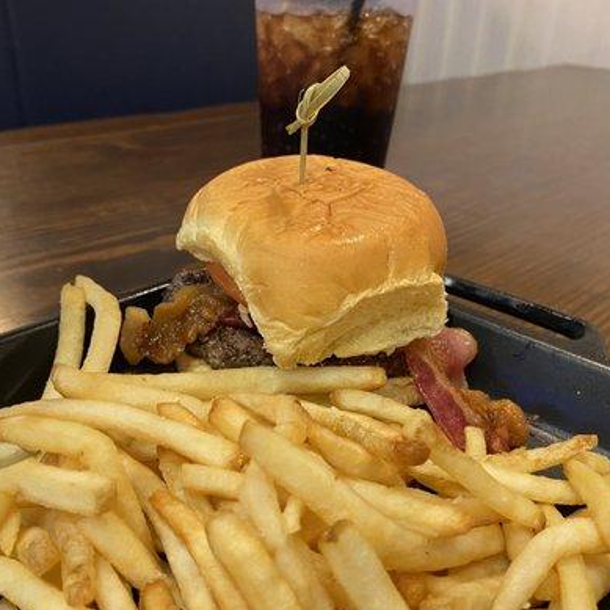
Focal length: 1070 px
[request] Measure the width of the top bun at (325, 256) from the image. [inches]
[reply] 4.1 in.
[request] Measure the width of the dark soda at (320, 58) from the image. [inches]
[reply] 3.5 in.
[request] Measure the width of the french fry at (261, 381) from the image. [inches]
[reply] 0.4 in.
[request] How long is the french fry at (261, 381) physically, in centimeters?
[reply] 10.3 cm.
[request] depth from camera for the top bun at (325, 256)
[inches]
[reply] 15.6 in.
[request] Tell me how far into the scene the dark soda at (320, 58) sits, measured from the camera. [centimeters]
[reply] 54.3 cm.
